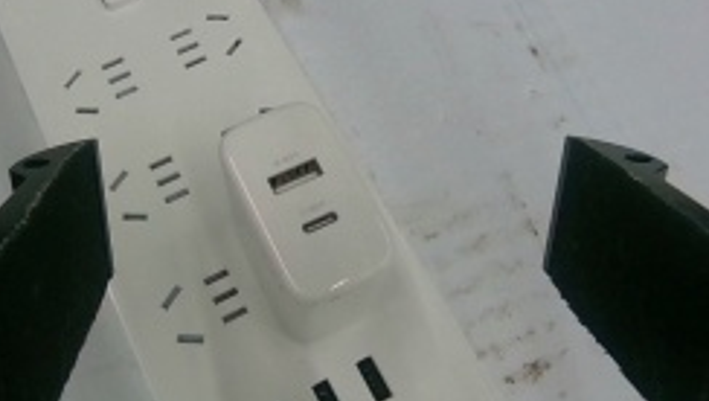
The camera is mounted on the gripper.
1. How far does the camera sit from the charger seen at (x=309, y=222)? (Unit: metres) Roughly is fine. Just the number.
0.14
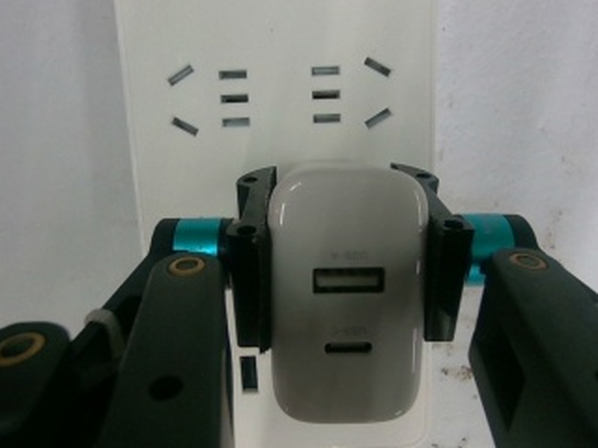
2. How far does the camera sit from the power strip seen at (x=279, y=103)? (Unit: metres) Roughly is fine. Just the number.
0.11
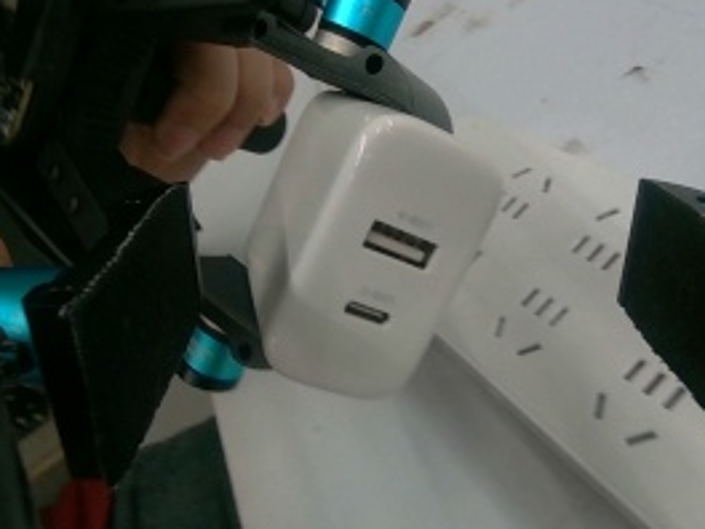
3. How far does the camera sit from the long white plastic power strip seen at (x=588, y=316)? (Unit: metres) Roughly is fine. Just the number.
0.18
